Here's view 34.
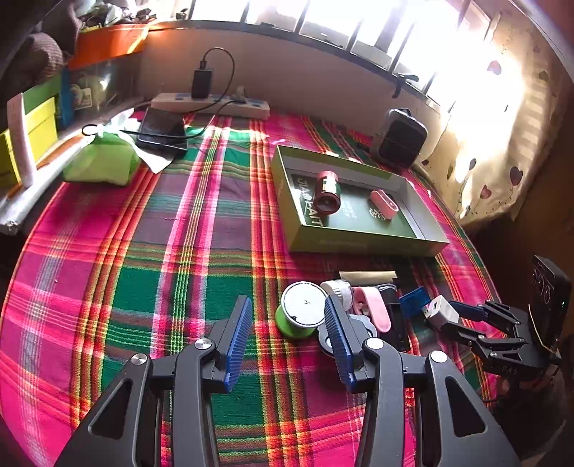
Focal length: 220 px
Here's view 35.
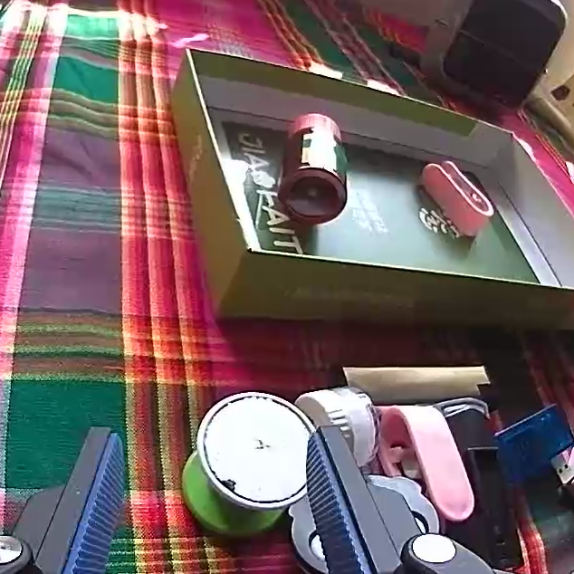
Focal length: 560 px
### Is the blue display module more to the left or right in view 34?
right

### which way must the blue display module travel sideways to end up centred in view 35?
left

